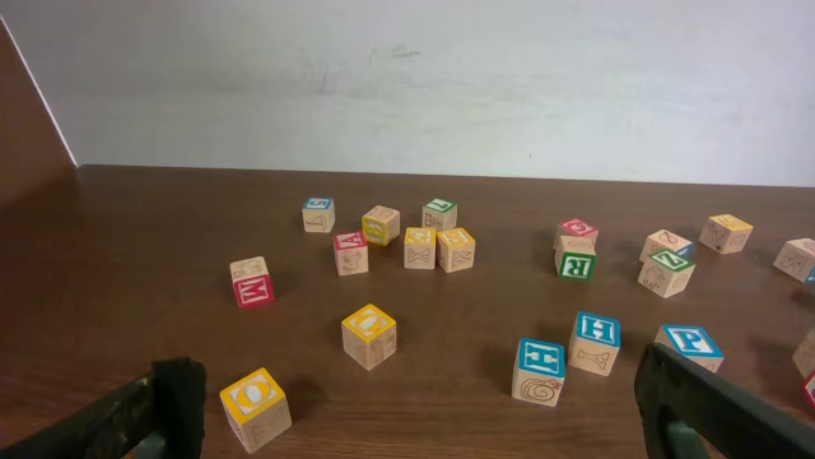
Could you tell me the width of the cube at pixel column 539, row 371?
3.2 centimeters
